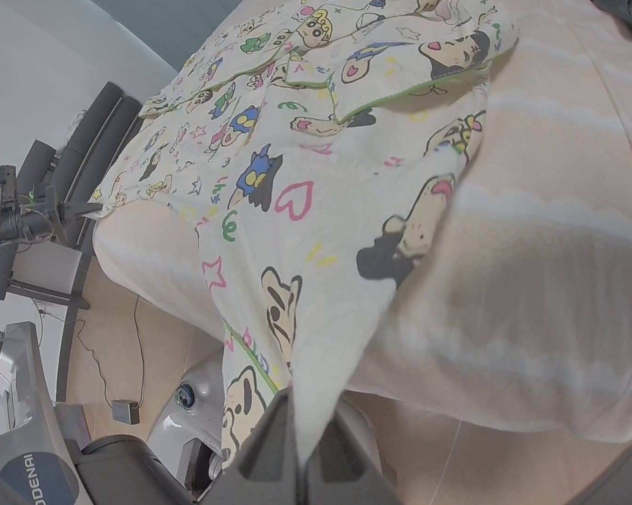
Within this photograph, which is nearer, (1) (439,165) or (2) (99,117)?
(1) (439,165)

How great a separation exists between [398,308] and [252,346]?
0.073m

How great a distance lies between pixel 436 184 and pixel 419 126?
58 mm

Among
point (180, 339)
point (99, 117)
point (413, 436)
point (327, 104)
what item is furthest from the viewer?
point (99, 117)

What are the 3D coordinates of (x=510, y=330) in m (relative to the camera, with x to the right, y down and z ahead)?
(0.089, 0.034, 0.091)

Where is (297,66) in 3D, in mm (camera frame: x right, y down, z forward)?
(-14, -176, 196)

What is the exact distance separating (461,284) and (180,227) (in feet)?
0.722

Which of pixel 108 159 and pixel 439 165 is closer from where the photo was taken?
pixel 439 165

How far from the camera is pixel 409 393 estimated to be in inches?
4.96

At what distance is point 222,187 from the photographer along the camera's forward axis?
16.7 centimetres

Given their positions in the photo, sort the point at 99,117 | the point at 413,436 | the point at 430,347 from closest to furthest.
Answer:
the point at 430,347 < the point at 413,436 < the point at 99,117

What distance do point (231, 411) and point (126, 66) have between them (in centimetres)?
235.5

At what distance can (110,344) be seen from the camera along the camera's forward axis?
3.288ft

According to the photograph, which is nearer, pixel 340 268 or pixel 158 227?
pixel 340 268

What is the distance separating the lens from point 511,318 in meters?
0.091

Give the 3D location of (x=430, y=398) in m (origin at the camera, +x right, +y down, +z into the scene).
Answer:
(0.068, 0.083, 0.120)

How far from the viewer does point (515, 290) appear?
92 mm

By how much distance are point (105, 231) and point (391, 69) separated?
0.429m

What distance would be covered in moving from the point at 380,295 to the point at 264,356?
0.058 metres

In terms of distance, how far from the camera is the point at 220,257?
0.436 feet

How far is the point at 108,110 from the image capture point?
3.997 ft

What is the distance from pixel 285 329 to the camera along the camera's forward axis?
98 mm

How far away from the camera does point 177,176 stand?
8.70 inches
